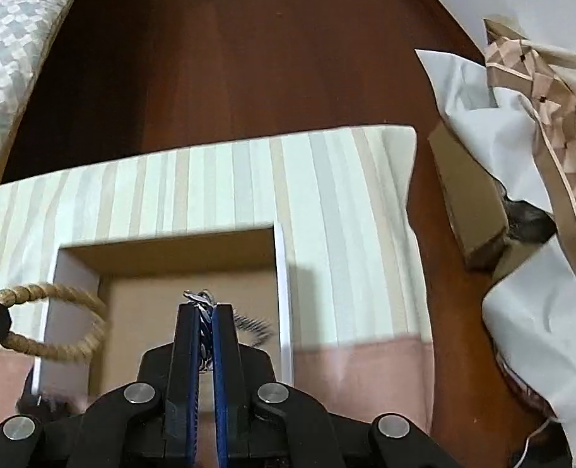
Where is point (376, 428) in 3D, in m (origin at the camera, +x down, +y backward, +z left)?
(0.039, -0.071, -0.020)

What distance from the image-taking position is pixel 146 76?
1.09 m

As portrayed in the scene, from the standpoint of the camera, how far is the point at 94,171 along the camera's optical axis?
37.9cm

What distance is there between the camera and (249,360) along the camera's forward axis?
96mm

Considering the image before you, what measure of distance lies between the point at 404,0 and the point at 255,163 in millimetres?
1192

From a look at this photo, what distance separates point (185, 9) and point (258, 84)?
21.67 inches

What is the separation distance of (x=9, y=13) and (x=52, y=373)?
0.79 m

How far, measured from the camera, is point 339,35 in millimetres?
1100

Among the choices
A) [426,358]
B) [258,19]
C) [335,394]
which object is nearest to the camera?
[335,394]

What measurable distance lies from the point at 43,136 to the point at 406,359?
3.940 feet

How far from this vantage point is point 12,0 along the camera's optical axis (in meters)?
0.60

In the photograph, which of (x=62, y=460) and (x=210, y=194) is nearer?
(x=62, y=460)

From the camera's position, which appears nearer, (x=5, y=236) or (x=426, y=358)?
(x=426, y=358)

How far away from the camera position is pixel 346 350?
287mm

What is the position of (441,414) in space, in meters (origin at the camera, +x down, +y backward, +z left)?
(0.331, -0.634, -0.302)

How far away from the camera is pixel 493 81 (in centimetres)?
65.3

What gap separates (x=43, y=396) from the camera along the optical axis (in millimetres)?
217

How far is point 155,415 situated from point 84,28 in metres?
1.70

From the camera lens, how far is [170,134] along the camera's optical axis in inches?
38.56

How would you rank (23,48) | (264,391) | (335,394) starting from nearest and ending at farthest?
(264,391), (335,394), (23,48)

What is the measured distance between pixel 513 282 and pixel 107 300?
63.0cm

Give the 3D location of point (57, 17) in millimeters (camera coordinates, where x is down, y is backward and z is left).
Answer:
(-503, -674, 504)
